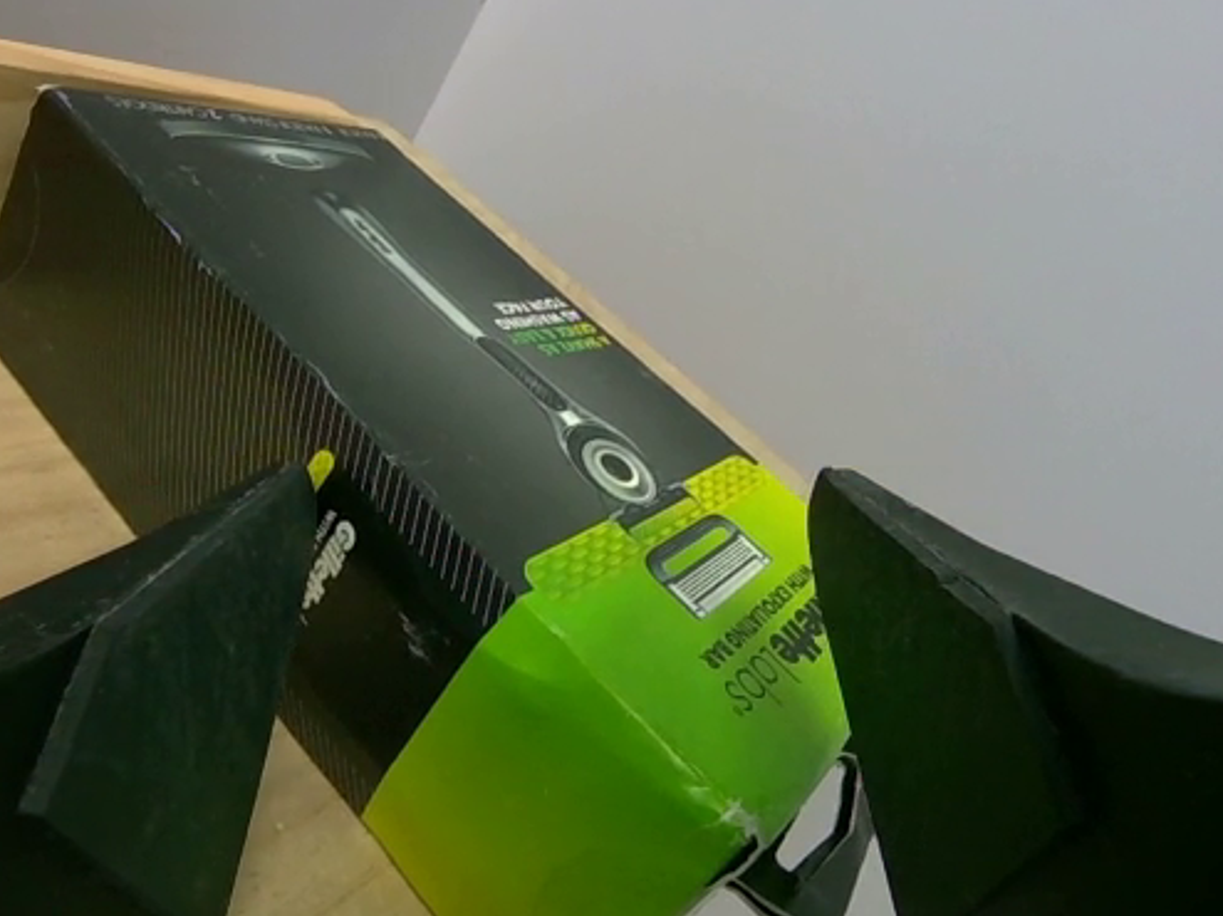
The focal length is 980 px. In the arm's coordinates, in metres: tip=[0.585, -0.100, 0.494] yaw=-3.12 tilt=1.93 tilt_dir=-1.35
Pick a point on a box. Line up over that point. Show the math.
Box: at (563, 687)
Spot straight below the gripper: (512, 514)
Offset right in the picture ≈ 0.011 m
Offset up in the picture ≈ -0.026 m
Picture right, in the arm's axes = (cos(yaw), sin(yaw)) = (cos(-3.12), sin(-3.12)) = (-1.000, -0.022)
Picture up, in the arm's axes = (-sin(yaw), cos(yaw)) = (0.022, -1.000)
Move = offset right · picture right + offset up · picture up = 0.011 · (-1.000, -0.022) + (-0.026) · (0.022, -1.000) = (-0.012, 0.026) m
Target = tip + move = (0.585, -0.100) + (-0.012, 0.026) = (0.573, -0.074) m
Distance to move = √((-0.012)² + 0.026²) = 0.029 m
Lined up before the move (within 0.02 m)? 0.029 ≥ 0.02, so no
